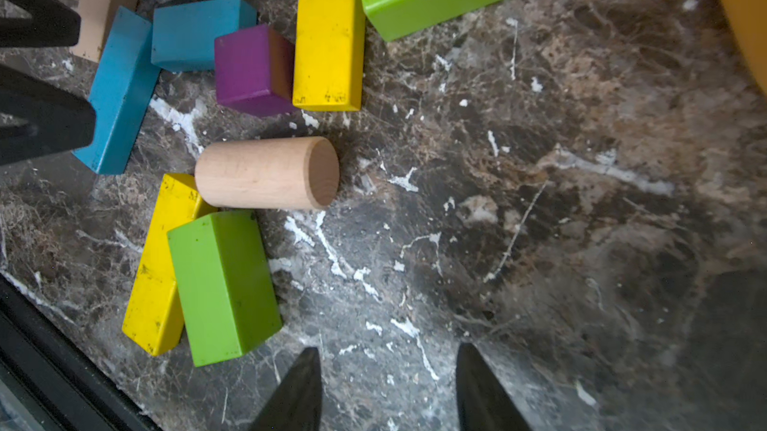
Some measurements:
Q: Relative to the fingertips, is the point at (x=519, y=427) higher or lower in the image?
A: lower
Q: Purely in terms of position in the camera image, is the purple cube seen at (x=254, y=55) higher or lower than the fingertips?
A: higher
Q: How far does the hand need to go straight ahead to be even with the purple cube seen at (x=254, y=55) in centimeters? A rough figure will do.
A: 8 centimetres
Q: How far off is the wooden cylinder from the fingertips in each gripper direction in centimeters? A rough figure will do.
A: left by 4 centimetres, up by 3 centimetres, forward by 6 centimetres
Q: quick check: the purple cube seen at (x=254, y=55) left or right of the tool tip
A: left
